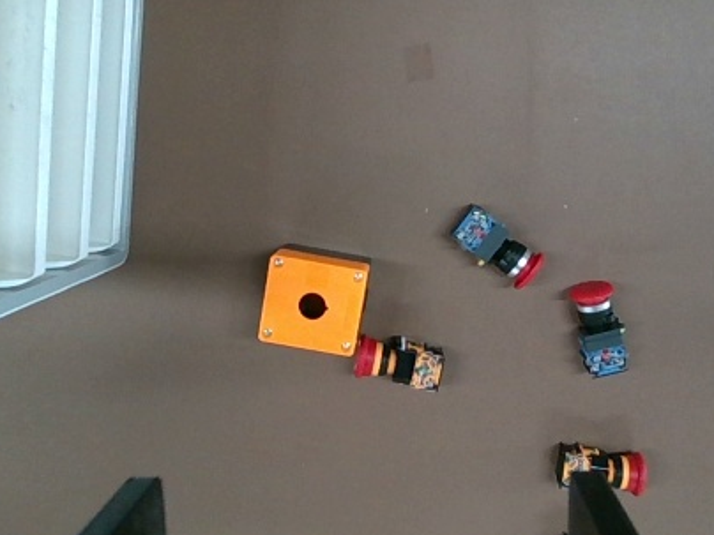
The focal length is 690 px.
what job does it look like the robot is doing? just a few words sorting or assembling push buttons
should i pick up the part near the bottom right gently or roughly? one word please gently
In the actual world, the point at <60, 263> is how far from the white ribbed tray seen at <4, 83>? Round it. 0.14 metres.
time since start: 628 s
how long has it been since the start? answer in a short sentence it's been 628 seconds since the start.
Tell me how far into the scene the orange box seen at <315, 304> sits, measured from the camera. Round it. 0.56 metres.
If I'm looking through this camera, how far away is the white ribbed tray seen at <4, 83>? Round it. 0.43 metres.
Tell me the distance from the camera to the point at <674, 293>. Round it. 0.59 metres.
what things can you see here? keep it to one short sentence there's an orange box with a hole in it, four red push buttons and part of a white ribbed container on a brownish-grey surface.
